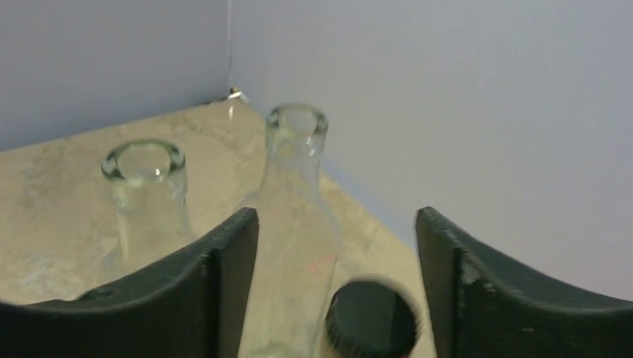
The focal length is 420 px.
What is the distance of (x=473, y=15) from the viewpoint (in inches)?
13.71

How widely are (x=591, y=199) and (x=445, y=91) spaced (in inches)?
6.26

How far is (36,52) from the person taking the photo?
0.548m

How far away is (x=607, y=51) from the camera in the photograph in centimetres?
27.7

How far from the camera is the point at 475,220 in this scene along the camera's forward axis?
0.415 metres

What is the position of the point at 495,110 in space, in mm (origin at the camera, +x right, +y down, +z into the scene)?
(160, -61, 359)

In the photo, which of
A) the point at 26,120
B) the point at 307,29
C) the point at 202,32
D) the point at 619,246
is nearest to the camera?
the point at 619,246

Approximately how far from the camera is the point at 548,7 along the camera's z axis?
299mm

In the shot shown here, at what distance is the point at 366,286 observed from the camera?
13.1 centimetres

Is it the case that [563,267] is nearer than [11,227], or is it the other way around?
[563,267]

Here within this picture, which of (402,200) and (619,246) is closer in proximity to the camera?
(619,246)

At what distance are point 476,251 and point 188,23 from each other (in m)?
0.654

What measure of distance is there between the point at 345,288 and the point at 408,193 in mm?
366

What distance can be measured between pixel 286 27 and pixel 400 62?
0.207m

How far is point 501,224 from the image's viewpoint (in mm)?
391

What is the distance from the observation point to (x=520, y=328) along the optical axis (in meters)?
0.060

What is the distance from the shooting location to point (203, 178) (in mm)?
547

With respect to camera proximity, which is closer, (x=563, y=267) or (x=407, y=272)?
(x=563, y=267)

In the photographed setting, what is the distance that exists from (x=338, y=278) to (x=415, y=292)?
0.085 metres

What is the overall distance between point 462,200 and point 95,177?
43.6cm

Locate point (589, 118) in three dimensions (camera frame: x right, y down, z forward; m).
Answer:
(0.207, -0.046, 0.300)

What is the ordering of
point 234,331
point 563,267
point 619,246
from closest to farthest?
point 234,331 < point 619,246 < point 563,267

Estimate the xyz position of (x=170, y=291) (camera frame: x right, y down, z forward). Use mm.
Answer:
(-27, 21, 78)
